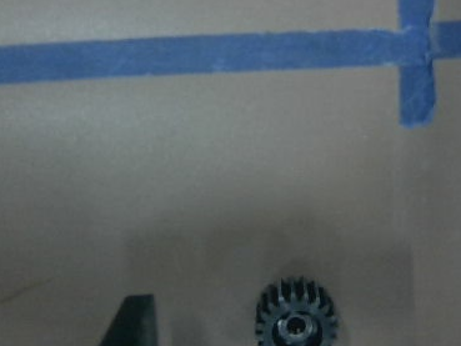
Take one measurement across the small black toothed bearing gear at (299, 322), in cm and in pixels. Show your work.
Real size ≈ 2.1 cm
Opposite edges: (256, 322), (336, 322)
Apparent size = 336 - 256 = 80 px
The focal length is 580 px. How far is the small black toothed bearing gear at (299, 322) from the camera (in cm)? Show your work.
Depth = focal length · real size / apparent size = 580 · 2.1 / 80 = 15.2 cm
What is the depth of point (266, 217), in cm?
15.8
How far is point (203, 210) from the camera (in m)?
0.158
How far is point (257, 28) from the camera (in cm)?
15.2
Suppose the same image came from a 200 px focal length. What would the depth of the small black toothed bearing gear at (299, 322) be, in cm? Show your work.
Depth = focal length · real size / apparent size = 200 · 2.1 / 80 = 5.2 cm
